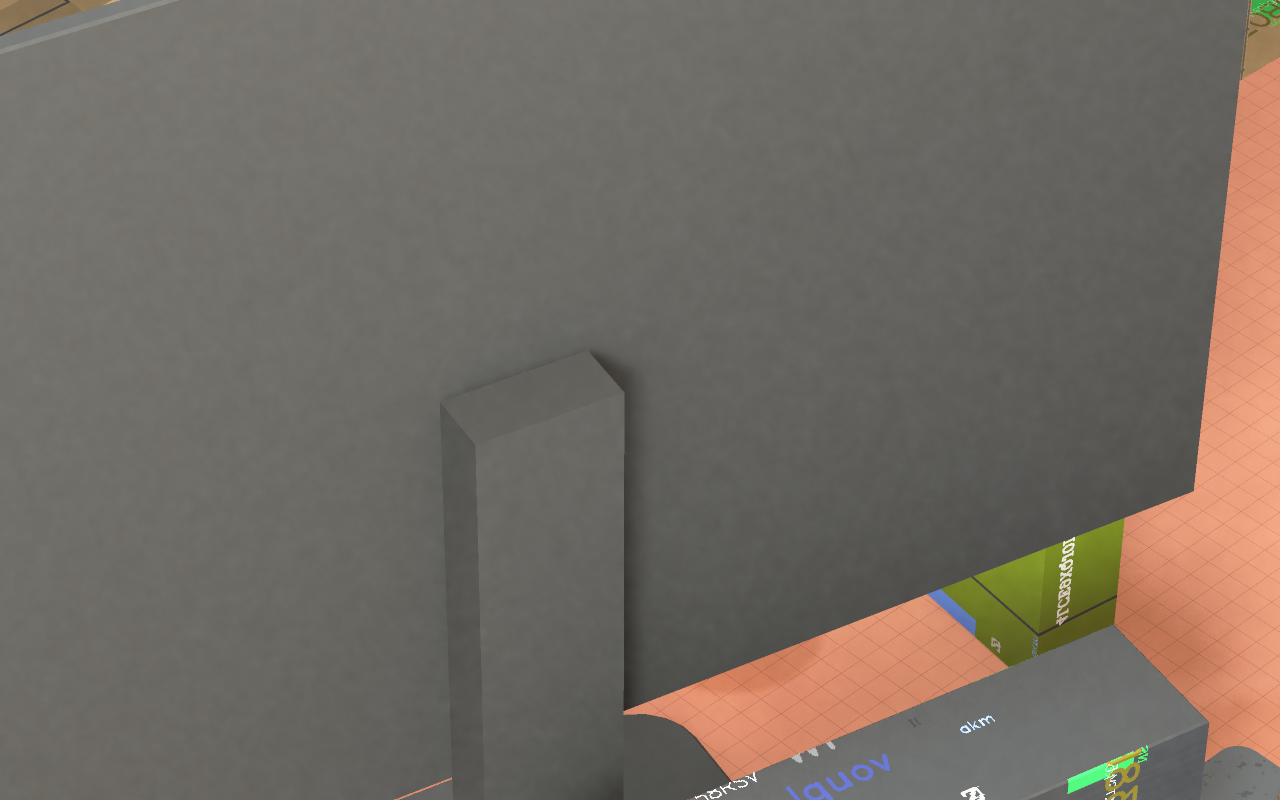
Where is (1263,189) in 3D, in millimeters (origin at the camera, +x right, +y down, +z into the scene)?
(283, -95, 1984)

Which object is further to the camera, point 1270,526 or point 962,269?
point 1270,526

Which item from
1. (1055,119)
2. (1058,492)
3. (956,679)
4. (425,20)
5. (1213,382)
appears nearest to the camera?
(425,20)

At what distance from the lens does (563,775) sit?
5.015 feet

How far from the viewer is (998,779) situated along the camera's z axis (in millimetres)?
1467

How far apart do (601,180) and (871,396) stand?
0.564 feet

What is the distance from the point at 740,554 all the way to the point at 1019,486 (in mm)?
120

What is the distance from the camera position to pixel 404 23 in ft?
4.365

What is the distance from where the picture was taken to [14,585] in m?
1.383

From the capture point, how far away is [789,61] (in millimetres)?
1422

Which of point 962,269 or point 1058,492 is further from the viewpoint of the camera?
point 1058,492

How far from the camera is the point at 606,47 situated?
1.378 meters

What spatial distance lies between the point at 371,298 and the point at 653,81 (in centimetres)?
11.3

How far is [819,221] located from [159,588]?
25.4 cm

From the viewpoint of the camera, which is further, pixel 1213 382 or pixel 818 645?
pixel 1213 382

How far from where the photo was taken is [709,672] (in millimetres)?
1579

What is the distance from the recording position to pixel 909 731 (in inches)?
58.46

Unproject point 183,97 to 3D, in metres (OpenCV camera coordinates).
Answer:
(-0.136, -0.090, 1.304)

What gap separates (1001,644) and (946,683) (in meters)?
0.027

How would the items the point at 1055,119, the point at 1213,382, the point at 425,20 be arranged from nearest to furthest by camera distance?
the point at 425,20, the point at 1055,119, the point at 1213,382

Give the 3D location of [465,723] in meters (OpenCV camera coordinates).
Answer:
(-0.060, 0.111, 1.507)

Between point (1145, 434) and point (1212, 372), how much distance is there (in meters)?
0.265

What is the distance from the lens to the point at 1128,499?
1.643m
